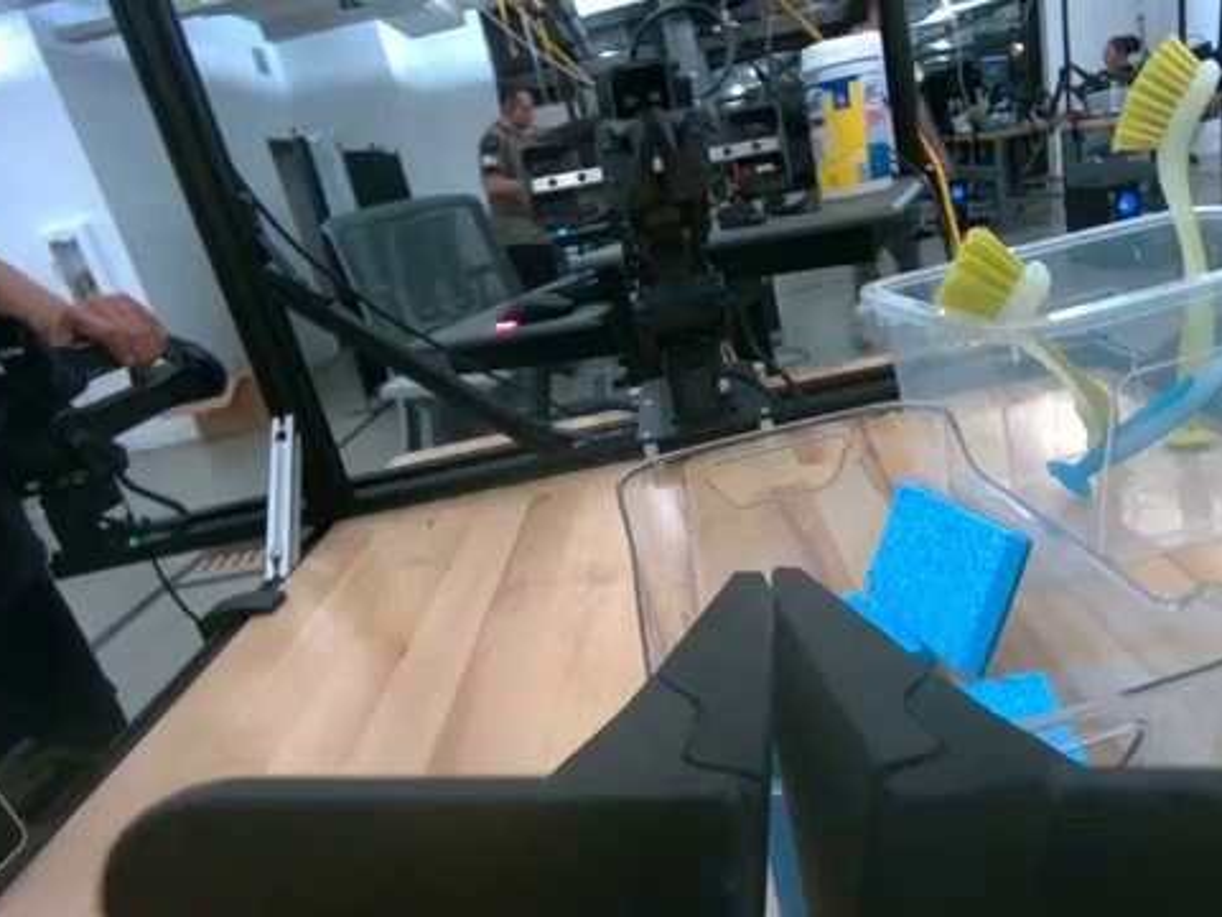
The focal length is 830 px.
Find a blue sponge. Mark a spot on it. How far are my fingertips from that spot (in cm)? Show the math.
Where the fingertips would meet: at (773, 604), depth ≈ 10.9 cm
Blue sponge: at (945, 569), depth ≈ 36.9 cm
Ahead = object depth − fingertip depth = 36.9 − 10.9 = 26.0 cm
Right of the fingertips ≈ 10.2 cm
Down from the fingertips ≈ 2.9 cm
Distance = √(ahead² + right² + down²) = √(26.0² + 10.2² + 2.9²) = 28.1 cm
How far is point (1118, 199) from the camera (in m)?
4.675
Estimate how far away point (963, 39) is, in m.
5.443
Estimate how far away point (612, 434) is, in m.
0.769
